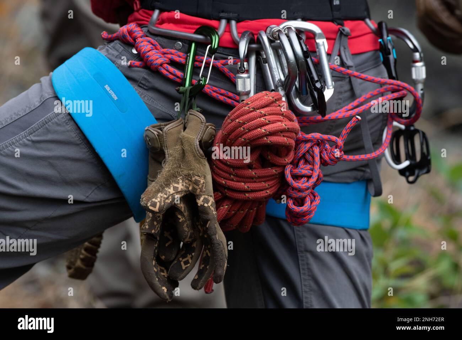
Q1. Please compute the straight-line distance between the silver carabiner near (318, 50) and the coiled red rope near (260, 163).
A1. around 16.2 cm

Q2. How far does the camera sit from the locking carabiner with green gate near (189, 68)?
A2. around 102.3 cm

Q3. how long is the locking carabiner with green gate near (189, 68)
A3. around 11.7 cm

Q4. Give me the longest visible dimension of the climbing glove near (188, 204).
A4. around 22.6 cm

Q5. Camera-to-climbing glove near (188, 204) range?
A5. around 99.8 cm

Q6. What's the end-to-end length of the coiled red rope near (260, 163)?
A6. around 17.2 cm

